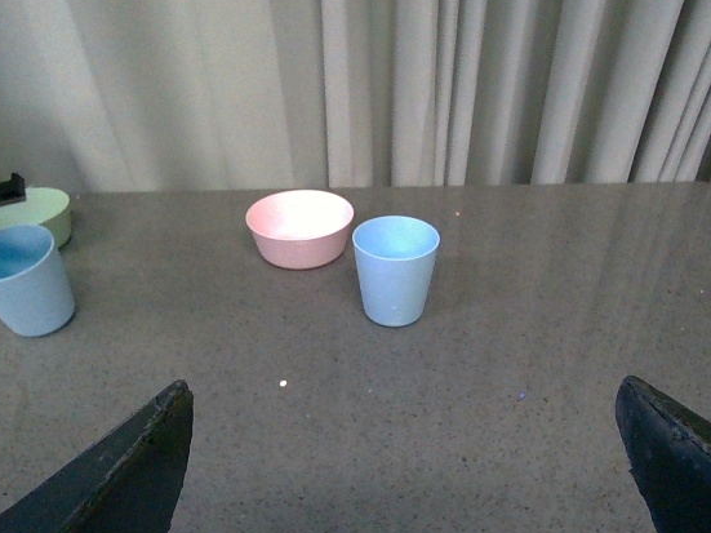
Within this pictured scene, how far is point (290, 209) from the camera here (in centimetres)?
62.7

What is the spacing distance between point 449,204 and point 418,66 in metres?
0.178

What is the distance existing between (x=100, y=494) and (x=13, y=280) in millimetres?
446

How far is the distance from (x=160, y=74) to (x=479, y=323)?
0.508 meters

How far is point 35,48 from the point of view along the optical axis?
0.634 m

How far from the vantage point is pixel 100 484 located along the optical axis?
0.070 meters

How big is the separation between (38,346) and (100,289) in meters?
0.090

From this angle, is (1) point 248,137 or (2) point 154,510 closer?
(2) point 154,510

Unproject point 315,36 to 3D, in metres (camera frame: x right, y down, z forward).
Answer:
(-0.049, -0.281, 0.633)

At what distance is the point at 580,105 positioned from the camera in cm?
67.0

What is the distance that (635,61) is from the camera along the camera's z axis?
2.079 ft

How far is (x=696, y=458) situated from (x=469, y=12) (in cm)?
62.2

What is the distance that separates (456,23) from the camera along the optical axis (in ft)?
1.990

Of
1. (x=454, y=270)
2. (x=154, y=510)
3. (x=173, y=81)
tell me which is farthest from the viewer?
(x=173, y=81)

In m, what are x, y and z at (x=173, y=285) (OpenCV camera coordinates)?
(-0.189, 0.020, 0.535)

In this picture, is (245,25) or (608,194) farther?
(608,194)

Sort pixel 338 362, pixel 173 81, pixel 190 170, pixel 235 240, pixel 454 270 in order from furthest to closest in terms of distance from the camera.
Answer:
pixel 190 170
pixel 173 81
pixel 235 240
pixel 454 270
pixel 338 362

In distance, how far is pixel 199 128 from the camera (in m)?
0.703

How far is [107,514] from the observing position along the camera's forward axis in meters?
0.070

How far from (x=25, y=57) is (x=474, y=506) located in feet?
2.336

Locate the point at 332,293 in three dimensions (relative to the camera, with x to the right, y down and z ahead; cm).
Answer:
(-2.3, 2.7, 51.7)

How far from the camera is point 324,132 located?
27.69 inches
